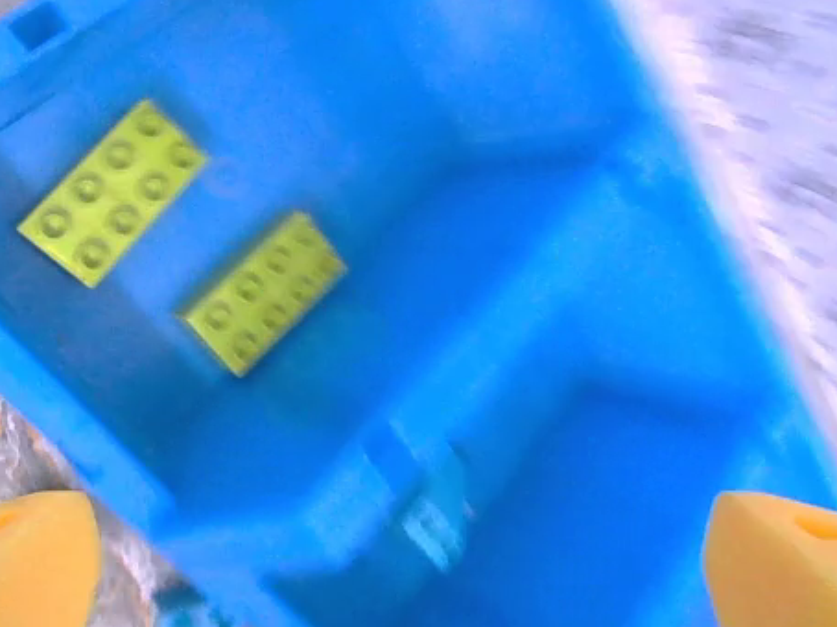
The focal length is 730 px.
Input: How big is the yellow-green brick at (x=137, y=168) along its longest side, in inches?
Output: 2.5 inches
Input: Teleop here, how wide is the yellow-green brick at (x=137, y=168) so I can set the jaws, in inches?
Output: 1.3 inches
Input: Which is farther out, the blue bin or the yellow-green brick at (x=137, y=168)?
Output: the blue bin
